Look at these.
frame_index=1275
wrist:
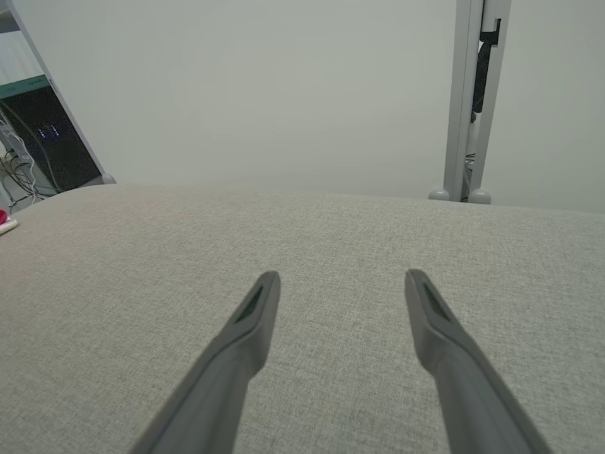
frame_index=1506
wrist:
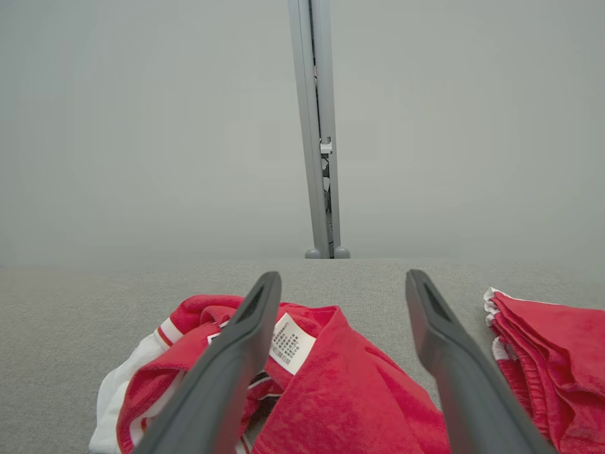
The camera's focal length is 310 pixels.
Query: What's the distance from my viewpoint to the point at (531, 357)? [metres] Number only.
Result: 0.197
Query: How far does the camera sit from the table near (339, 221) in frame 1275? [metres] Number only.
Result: 0.294
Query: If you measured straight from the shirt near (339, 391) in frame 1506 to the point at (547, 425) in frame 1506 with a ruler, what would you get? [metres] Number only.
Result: 0.142
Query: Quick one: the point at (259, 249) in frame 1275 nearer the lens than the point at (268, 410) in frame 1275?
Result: No.
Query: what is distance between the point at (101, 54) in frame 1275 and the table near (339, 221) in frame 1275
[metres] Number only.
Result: 0.765
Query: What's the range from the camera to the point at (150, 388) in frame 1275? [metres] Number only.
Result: 0.171
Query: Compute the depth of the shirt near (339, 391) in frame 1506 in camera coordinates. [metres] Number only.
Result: 0.171
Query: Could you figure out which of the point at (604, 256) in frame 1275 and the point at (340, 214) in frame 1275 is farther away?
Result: point at (340, 214) in frame 1275
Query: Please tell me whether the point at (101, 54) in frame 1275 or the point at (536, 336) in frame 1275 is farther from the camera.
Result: point at (101, 54) in frame 1275
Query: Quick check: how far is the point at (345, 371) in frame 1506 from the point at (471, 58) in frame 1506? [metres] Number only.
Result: 0.619
